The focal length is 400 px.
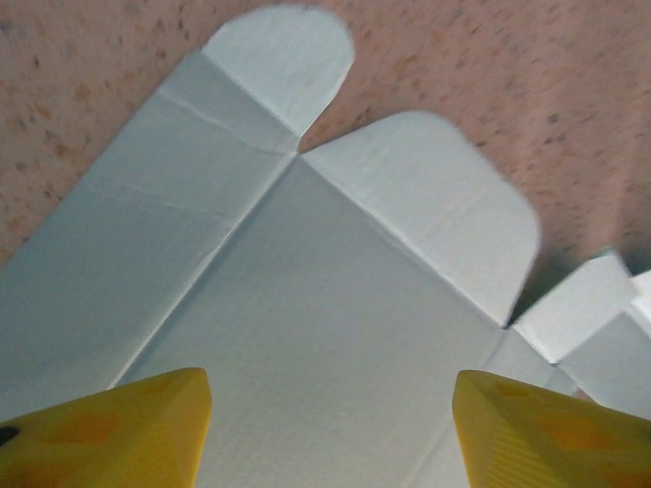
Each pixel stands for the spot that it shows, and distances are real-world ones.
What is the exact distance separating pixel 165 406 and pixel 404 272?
0.298 feet

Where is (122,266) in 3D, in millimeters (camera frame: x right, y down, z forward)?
(-56, 6, 109)

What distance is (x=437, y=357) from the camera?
0.482 ft

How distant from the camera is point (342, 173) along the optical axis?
129 mm

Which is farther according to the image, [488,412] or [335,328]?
[335,328]

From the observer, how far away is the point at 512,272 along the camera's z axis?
156 millimetres

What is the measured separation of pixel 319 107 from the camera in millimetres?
124

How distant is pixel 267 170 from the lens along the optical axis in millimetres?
120

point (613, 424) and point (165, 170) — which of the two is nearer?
point (613, 424)

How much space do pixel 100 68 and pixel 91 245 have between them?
4.7cm

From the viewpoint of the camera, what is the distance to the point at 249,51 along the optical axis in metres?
0.116

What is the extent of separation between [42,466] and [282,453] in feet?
0.275

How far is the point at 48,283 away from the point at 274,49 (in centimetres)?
9.1

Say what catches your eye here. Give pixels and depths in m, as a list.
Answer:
- speckled beige board table (570, 92): 0.159 m
- paper box (304, 306): 0.128 m

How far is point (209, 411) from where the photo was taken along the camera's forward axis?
9.5 cm

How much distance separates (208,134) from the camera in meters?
0.114

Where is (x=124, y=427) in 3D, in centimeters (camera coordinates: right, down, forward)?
(-3.3, 3.0, 6.5)

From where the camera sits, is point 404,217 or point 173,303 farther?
point 404,217
